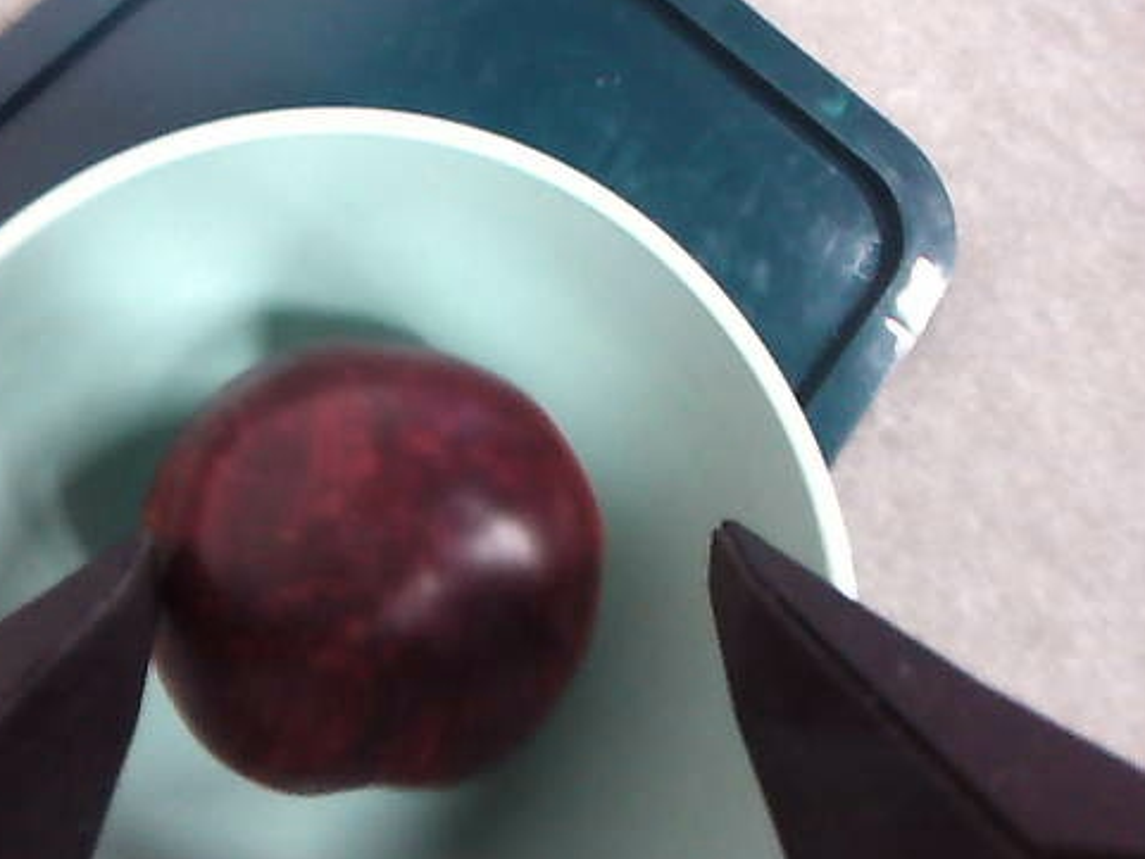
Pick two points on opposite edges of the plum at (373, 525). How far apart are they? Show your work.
Real size ≈ 5.2 cm
Opposite edges: (361, 347), (392, 786)
Size in the image = √((392 − 361)² + (786 − 347)²) = 440 px
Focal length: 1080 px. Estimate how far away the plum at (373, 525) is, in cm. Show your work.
Distance from the camera = focal length × real size ÷ size in the image = 1080 × 5.2 ÷ 440 = 12.8 cm
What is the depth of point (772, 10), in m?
0.233
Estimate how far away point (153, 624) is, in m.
0.120
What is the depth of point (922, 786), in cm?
7.8
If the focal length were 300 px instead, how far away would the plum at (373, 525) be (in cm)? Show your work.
Distance from the camera = focal length × real size ÷ size in the image = 300 × 5.2 ÷ 440 = 3.5 cm
